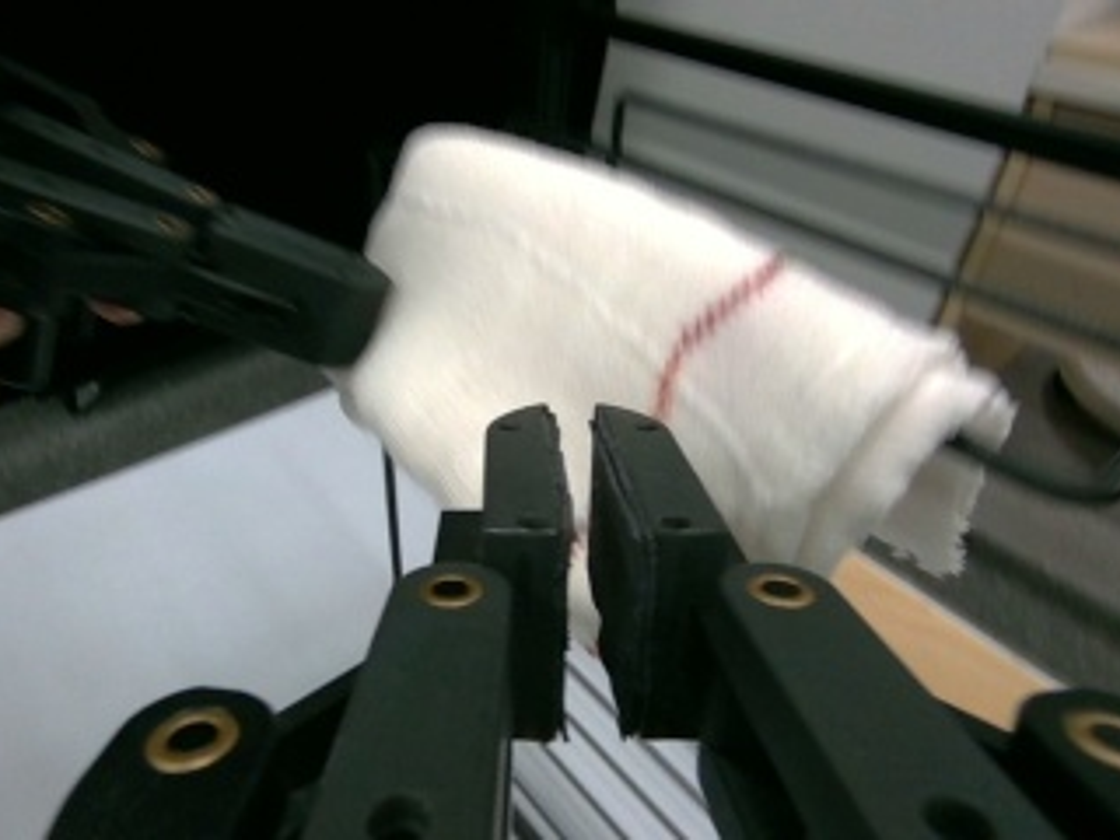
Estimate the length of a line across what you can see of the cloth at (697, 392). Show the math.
Actual size ≈ 12.7 cm
Endpoints: (394, 292), (982, 487)
Apparent size = √((982 − 394)² + (487 − 292)²) = 619 px
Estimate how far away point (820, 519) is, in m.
0.118
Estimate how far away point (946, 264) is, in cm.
125.7
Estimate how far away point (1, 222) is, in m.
0.131
